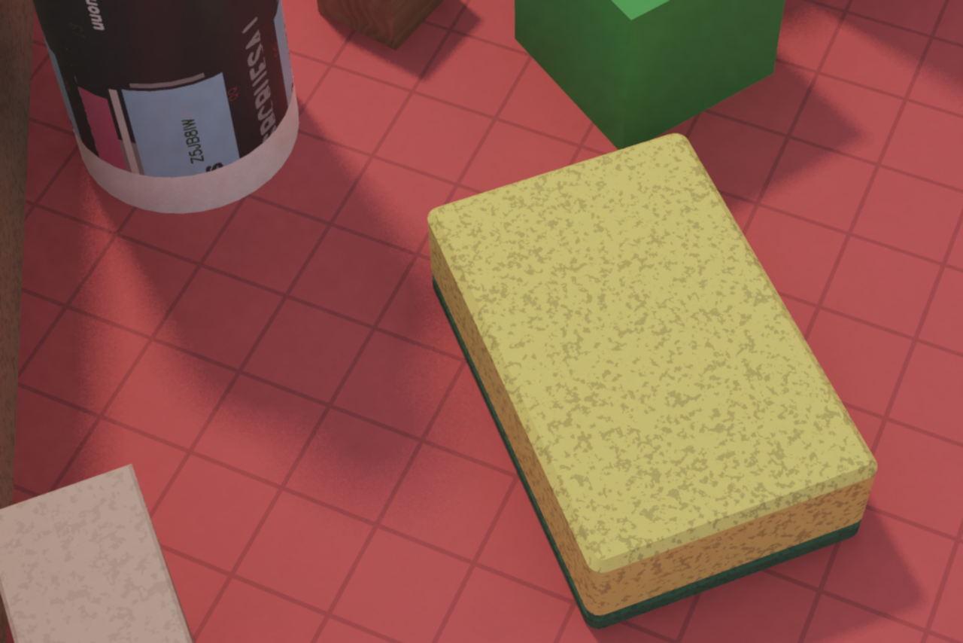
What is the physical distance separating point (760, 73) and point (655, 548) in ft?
0.540

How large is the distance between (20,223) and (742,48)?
19.4 cm

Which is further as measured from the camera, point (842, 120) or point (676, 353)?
point (842, 120)

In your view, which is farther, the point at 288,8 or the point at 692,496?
the point at 288,8

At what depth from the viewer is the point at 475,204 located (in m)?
0.442

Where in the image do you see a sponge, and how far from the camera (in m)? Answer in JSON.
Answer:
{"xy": [646, 379], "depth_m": 0.413}

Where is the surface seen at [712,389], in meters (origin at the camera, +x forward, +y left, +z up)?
(0.411, -0.051, -0.015)

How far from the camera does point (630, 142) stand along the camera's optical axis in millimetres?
487

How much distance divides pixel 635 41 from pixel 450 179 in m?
0.064

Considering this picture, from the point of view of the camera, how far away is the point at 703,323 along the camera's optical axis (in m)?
0.421

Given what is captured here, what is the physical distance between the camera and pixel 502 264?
1.417 feet

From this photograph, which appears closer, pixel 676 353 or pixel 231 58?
pixel 676 353

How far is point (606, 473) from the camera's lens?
400 millimetres

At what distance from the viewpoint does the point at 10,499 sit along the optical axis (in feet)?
1.419

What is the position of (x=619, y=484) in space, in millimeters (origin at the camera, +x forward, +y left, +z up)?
(398, -30, -35)

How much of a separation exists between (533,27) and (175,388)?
0.140 metres

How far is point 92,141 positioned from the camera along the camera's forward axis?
0.469 m

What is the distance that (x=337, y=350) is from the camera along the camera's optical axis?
0.456 metres
